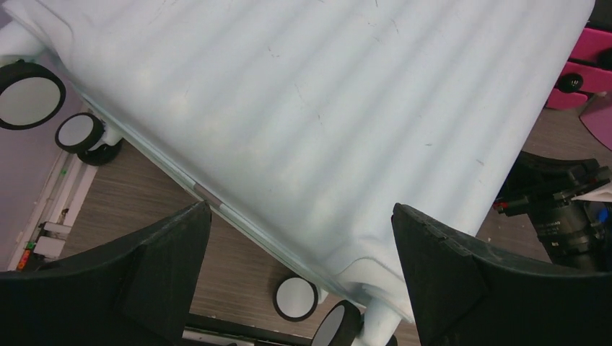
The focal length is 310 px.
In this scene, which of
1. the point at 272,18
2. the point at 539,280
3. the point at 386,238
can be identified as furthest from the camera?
the point at 272,18

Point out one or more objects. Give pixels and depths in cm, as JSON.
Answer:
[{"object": "shell", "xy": [325, 108], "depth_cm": 22.7}]

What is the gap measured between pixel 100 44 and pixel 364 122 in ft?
0.623

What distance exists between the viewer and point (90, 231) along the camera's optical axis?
1.299ft

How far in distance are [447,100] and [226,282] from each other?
0.337m

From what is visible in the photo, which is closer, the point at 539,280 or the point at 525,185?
the point at 539,280

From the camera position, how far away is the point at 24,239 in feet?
1.384

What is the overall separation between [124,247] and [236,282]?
13.52 inches

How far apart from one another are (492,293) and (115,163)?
1.529 ft

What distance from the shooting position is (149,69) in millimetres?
212

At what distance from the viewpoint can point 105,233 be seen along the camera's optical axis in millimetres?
398

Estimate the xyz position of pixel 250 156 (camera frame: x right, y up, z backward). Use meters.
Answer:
(-0.037, 0.012, -0.211)

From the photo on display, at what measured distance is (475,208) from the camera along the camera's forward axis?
0.232 m

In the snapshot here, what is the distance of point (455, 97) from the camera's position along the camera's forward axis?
0.817 ft

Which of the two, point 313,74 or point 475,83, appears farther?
point 475,83

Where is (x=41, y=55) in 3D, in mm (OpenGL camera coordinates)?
(-200, 89, -233)

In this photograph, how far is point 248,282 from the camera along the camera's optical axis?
41.2 centimetres

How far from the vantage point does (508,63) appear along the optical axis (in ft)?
0.885
